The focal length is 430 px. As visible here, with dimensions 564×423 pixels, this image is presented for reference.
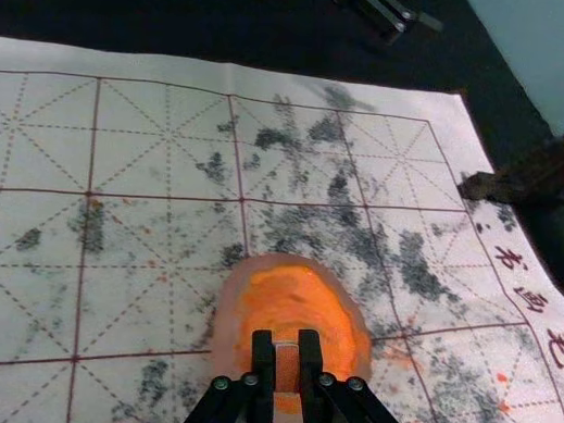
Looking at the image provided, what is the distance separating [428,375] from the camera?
0.268m

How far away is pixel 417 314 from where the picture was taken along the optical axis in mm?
294

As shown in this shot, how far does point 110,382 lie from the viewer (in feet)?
0.698

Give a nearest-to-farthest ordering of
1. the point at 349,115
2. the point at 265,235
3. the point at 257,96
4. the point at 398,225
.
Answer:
the point at 265,235 → the point at 398,225 → the point at 257,96 → the point at 349,115

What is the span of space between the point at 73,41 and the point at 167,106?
91 mm

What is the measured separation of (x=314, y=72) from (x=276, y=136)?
95 mm

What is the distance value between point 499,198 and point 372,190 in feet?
0.398

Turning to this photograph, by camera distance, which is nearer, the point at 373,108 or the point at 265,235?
the point at 265,235

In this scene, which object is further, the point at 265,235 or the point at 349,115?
the point at 349,115

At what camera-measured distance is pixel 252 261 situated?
260mm

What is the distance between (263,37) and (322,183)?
16.4 cm

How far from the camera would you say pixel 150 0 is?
0.371m

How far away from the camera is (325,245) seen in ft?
0.986

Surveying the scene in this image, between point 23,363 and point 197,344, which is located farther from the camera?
point 197,344

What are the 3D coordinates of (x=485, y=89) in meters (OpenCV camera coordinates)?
(0.221, -0.133, 0.471)

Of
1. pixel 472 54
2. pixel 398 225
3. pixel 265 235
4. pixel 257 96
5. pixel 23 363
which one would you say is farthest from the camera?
pixel 472 54

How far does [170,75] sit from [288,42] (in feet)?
0.426

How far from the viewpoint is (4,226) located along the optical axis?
0.769ft

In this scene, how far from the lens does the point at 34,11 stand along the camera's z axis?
1.059 ft

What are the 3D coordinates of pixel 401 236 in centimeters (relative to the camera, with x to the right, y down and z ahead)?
(9.0, 1.9, 32.6)

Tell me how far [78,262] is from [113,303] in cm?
3.2

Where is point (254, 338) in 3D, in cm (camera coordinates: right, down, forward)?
(-1.0, 4.5, 15.1)

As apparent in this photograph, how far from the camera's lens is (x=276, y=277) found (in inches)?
10.17
